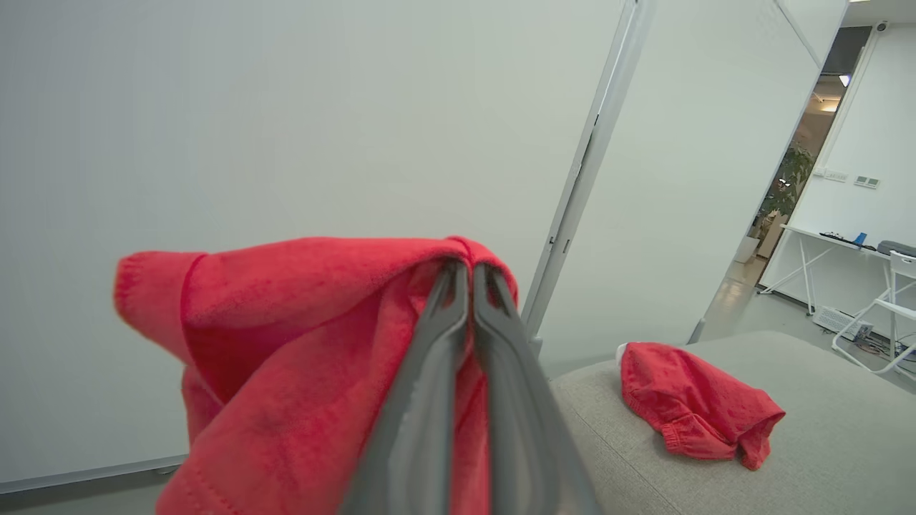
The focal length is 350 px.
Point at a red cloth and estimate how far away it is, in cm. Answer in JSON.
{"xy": [713, 415], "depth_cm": 43.3}
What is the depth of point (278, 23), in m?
0.388
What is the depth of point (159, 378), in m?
0.473
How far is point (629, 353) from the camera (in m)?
0.538
